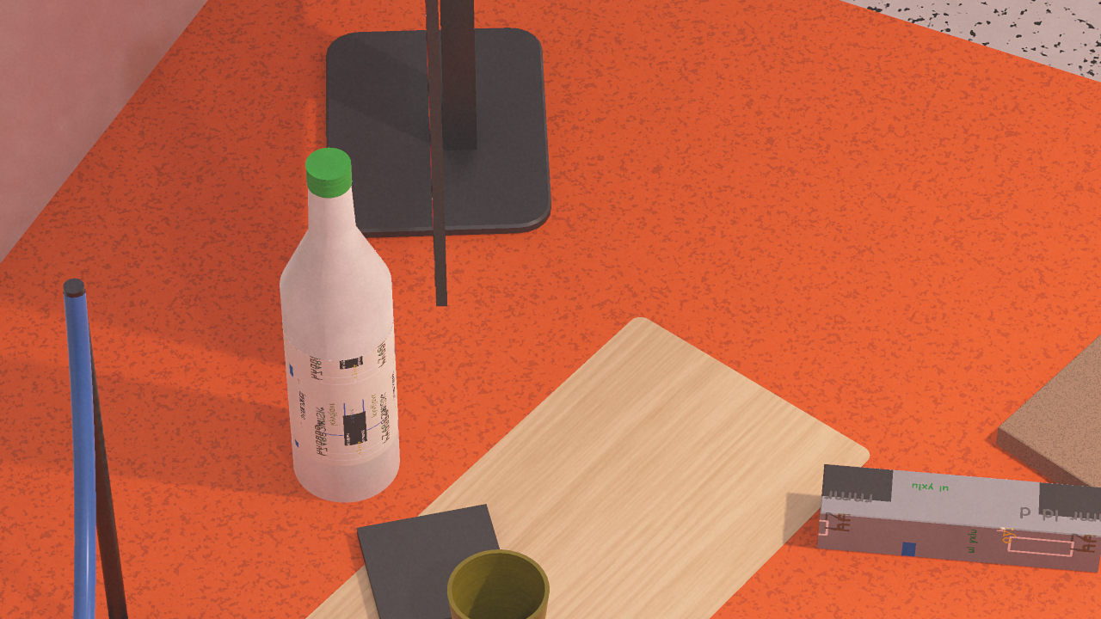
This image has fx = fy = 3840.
- What's the camera's distance to the bottle at (339,346)? Answer in m.
- 2.60 meters
- Can you tell if the surface at (415,519) is more than 5 meters away from the camera? True or false?
- False
- Camera-to-box at (961,517) range? Answer in m.
- 2.66 meters
- Please give distance of the bottle at (339,346) from the surface at (117,401). Answer in m.
- 0.26 meters
- How far away does the surface at (699,584) sit from the point where this was shot? Answer in m.
- 2.67 meters
- Depth reading at the surface at (256,167)? Answer in m.
- 2.94 meters
